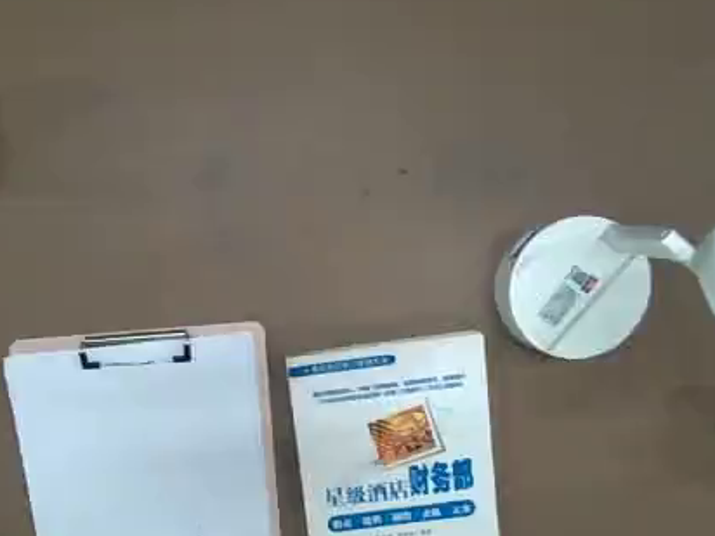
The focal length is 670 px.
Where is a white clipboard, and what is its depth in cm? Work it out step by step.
Position in the image: (144, 432)
Endpoints: (29, 502), (275, 482)
Size in pixels = √((275 - 29)² + (502 - 482)²) = 247 px
Actual size ≈ 22.4 cm
Depth = focal length · actual size / size in pixels = 670 · 22.4 / 247 = 60.8 cm
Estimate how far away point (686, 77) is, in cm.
54.5
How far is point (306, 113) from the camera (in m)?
0.55
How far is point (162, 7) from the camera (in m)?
0.54
